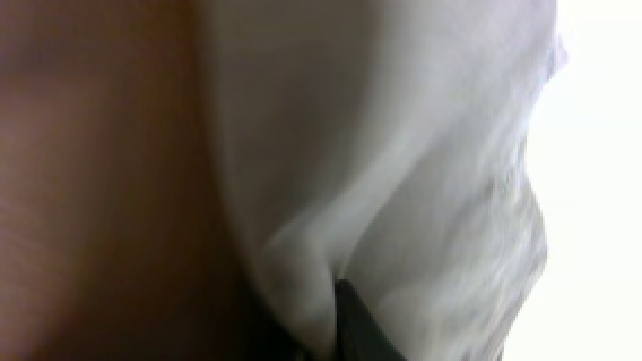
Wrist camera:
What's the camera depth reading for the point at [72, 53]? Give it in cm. Roughly 6.4cm from the viewpoint.
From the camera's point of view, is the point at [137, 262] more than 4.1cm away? yes
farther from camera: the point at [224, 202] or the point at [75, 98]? The point at [224, 202] is the more distant one.
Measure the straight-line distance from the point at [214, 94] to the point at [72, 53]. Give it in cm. 2.9cm
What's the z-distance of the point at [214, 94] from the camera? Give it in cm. The depth is 8.2cm.
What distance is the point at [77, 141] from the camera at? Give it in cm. Roughly 6.7cm.
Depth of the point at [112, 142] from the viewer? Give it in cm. Maybe 7.0cm.
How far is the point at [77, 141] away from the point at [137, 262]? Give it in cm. Somewhere around 2.9cm.
